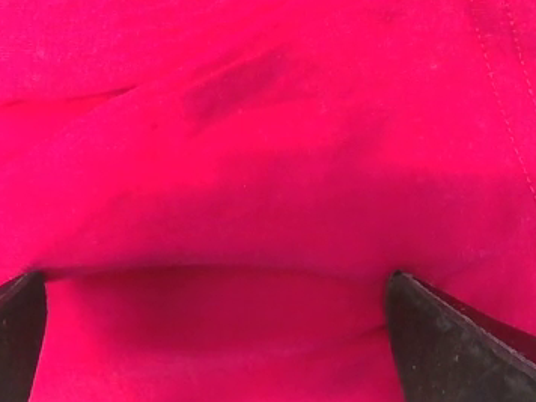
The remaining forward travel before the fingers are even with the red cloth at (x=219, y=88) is 1.1 inches.
